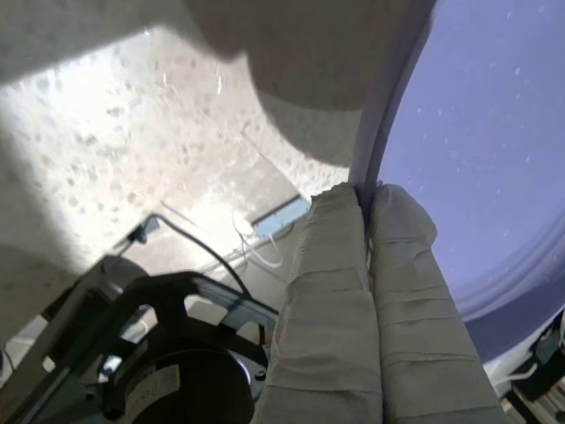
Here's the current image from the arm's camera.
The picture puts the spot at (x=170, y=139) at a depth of 190 millimeters.
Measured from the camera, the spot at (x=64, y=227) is 192 millimeters away.
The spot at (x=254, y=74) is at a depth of 190 millimeters.
